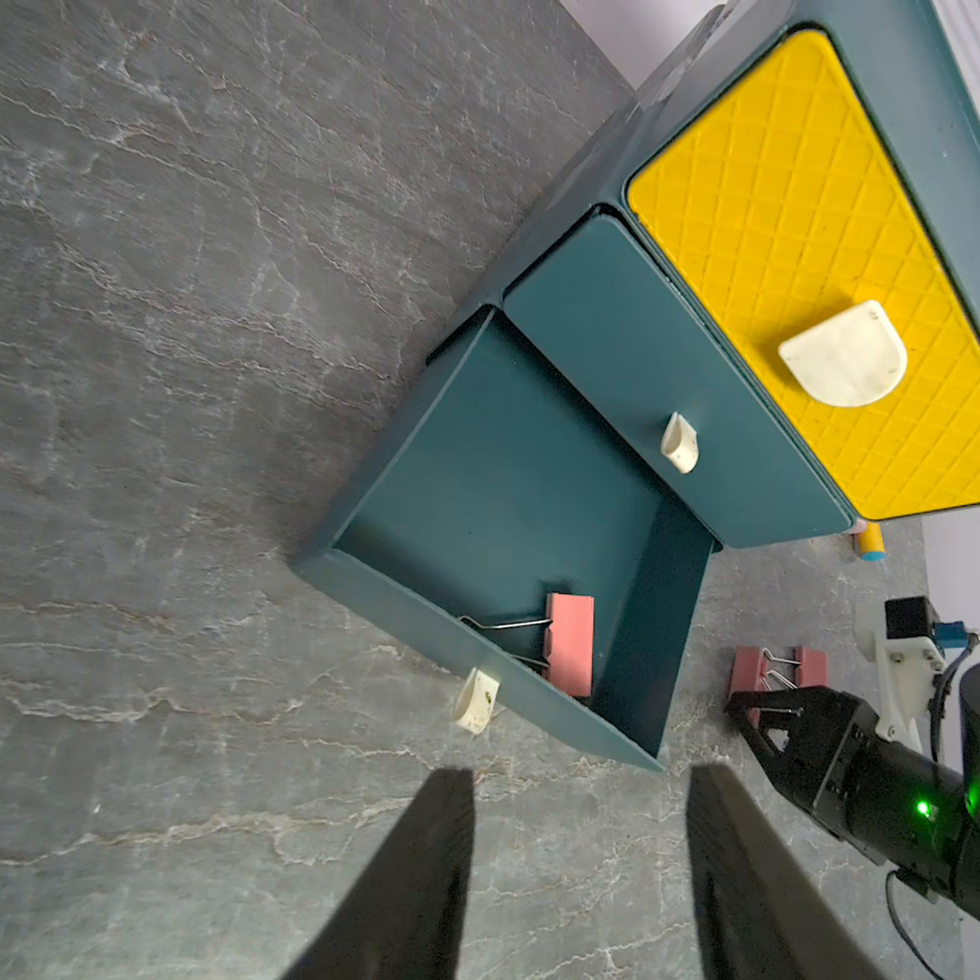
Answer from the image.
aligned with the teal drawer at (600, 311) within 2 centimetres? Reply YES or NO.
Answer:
NO
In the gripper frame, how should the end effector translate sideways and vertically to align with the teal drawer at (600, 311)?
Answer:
1.2 centimetres right, then 4.6 centimetres up
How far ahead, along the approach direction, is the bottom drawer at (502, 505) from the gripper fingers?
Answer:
21.0 centimetres
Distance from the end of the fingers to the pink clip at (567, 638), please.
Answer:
21.1 centimetres
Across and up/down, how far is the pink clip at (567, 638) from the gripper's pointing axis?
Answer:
0.2 centimetres left, then 12.1 centimetres down
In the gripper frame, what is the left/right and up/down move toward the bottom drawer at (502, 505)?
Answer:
3.9 centimetres left, then 6.3 centimetres down
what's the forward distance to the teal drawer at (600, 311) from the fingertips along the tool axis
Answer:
16.4 centimetres
